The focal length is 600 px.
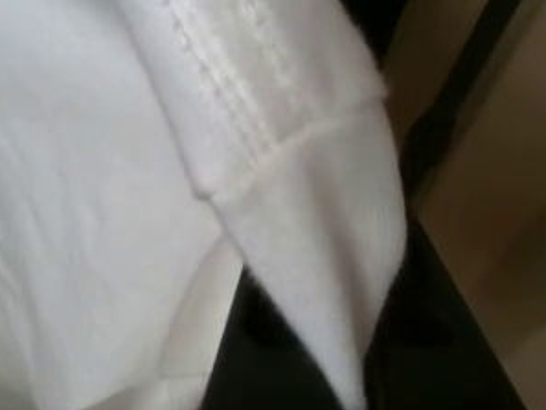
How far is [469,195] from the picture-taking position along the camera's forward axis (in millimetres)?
828

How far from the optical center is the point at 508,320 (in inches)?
34.64

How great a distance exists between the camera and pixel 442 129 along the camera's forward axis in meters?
0.469

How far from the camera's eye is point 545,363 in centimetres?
85.8

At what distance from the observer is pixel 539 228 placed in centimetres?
76.4

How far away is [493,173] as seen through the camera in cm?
78.0

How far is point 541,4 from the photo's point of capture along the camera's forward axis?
62.6 centimetres

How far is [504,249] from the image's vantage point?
82.4cm
